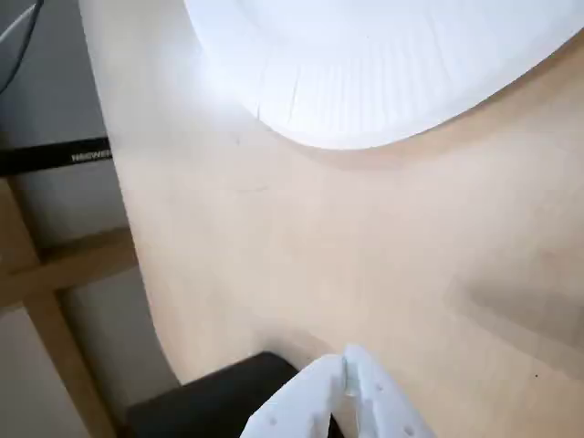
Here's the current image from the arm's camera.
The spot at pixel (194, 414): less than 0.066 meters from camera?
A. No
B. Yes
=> A. No
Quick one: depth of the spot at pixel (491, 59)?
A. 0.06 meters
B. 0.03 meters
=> A. 0.06 meters
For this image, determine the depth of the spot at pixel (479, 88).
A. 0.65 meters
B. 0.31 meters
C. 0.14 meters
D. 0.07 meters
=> D. 0.07 meters
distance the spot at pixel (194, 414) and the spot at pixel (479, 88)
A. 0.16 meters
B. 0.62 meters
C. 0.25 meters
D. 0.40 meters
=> A. 0.16 meters
